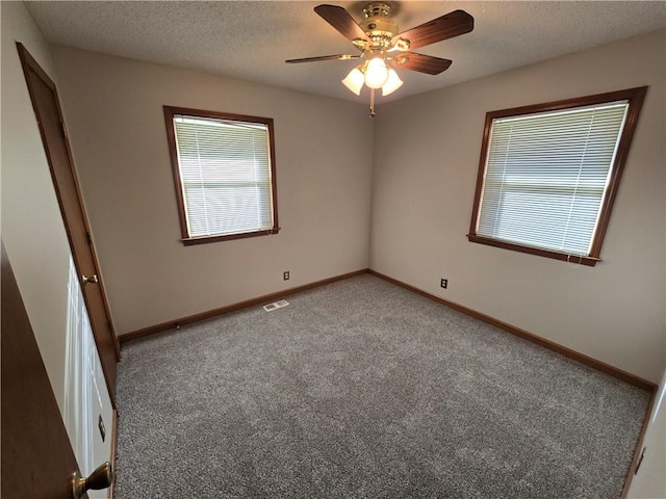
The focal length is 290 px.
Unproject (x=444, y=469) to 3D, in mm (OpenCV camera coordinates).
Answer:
(596, 1173, 1545)

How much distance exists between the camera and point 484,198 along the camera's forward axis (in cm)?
286

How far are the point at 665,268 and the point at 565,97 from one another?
141 cm

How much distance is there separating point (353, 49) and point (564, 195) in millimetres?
2016

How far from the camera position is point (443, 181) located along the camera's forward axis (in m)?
3.15

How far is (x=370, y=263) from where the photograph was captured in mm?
4371

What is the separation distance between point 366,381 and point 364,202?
252 centimetres

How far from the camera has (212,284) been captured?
119 inches

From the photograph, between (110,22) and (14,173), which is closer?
(14,173)

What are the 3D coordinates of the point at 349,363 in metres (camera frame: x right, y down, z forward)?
(0.13, 0.94, 2.38)

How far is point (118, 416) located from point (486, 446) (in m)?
2.27

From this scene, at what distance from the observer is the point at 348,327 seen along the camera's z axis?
9.55 ft

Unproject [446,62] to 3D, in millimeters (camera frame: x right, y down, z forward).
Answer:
(698, -1144, 1775)

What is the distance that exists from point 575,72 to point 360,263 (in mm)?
2985

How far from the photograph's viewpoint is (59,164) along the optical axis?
1744 mm

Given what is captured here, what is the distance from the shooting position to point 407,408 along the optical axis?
1.94 m

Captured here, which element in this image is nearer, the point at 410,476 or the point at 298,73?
the point at 410,476

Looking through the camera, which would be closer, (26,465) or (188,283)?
(26,465)

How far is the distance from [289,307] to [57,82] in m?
2.66

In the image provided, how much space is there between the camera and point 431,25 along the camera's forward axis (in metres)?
1.37

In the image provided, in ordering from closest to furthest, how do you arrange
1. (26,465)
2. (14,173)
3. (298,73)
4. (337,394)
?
(26,465)
(14,173)
(337,394)
(298,73)

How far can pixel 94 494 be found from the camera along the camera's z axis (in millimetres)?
1133

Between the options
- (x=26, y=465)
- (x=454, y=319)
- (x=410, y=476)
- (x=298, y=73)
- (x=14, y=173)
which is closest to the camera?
(x=26, y=465)
